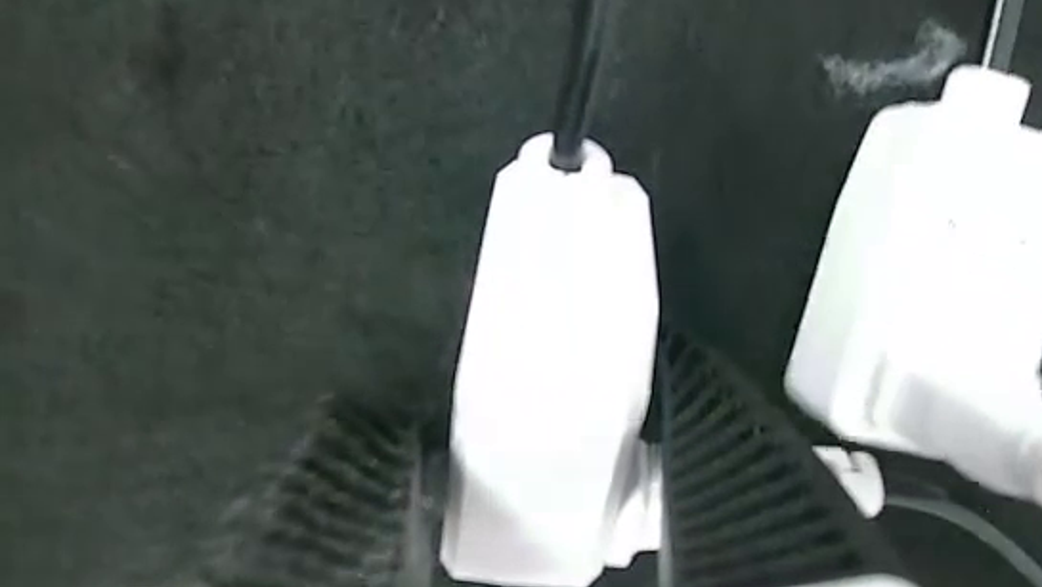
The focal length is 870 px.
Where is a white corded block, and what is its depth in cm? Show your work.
Location: (555, 375)
Opposite edges: (461, 352), (650, 379)
Size in the image = sqrt((650 - 461)^2 + (379 - 352)^2) = 191 px
True size ≈ 2.4 cm
Distance = focal length * true size / size in the image = 870 * 2.4 / 191 = 10.9 cm
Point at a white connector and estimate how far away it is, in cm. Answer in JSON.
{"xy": [953, 236], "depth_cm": 12.4}
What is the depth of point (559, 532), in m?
0.112
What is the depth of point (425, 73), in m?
0.124
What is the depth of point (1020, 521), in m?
0.151
